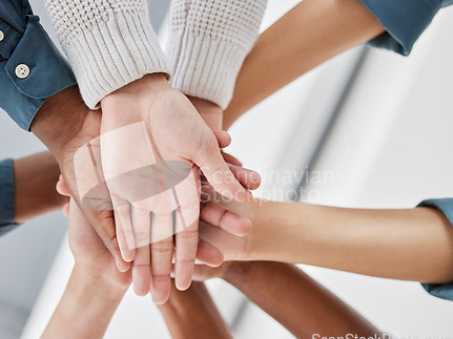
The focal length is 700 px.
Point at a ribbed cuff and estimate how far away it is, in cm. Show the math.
Pixel: (114, 55)
Opposite edges: (74, 71), (156, 36)
Span in the image = sqrt((156 - 74)^2 + (71 - 36)^2) = 89 px
Actual span ≈ 7.3 cm
Distance = focal length * actual span / span in the image = 700 * 7.3 / 89 = 57.4 cm
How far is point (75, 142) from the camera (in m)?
0.607
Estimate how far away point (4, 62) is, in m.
0.586
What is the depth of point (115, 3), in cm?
57.5
